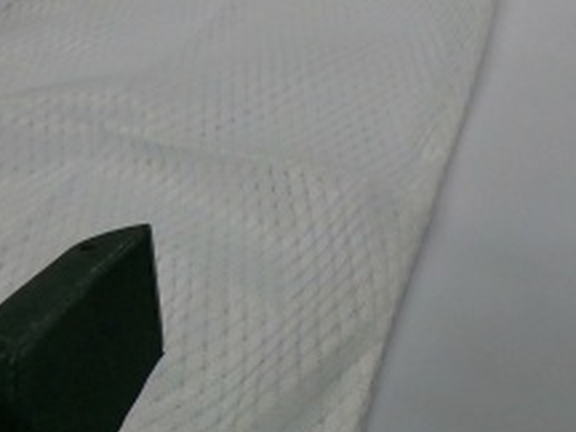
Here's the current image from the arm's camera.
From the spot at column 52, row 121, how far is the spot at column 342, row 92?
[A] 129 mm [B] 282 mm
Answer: [A]
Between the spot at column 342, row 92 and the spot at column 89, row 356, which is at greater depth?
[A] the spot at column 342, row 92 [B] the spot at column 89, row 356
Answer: [A]
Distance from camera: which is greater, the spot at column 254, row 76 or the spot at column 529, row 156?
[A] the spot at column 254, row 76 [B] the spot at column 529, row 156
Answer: [A]
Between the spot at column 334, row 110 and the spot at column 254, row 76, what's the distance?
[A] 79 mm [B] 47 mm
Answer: [B]
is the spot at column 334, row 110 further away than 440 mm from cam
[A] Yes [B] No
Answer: [B]
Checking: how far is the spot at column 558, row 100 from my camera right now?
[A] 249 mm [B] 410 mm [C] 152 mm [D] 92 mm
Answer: [A]
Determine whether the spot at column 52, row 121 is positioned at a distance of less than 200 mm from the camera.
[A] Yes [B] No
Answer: [B]
